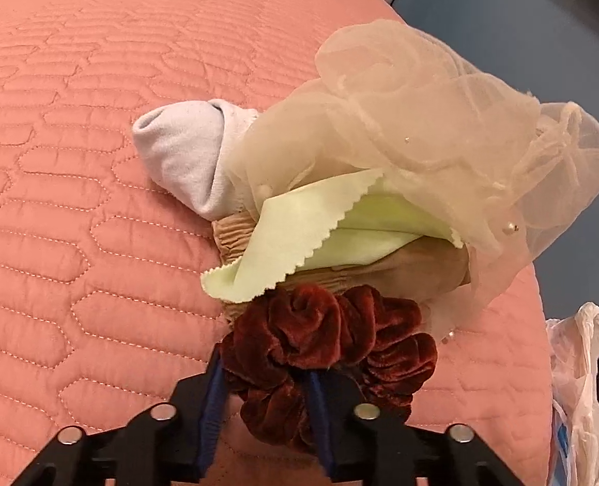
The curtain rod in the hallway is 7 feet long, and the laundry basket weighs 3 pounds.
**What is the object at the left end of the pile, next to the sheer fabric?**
It is a balled-up sock.

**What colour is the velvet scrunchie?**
The velvet scrunchie is dark red.

**The tan scrunchie @ (420,264) — depth? In centimeters, please.**
11.5

**How far into the scene is the dark red velvet scrunchie @ (327,342), counting from the camera? In centimeters, please.**
9.5

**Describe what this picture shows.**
A gripper reaches towards a small pile of soft items, including scrunchies, a cloth and a sock, on a quilted pink surface.

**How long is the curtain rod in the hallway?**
7 feet long.

**Which has the larger distance to the camera, the light green cloth @ (312,238) or the white sock @ (188,151)?**
white sock

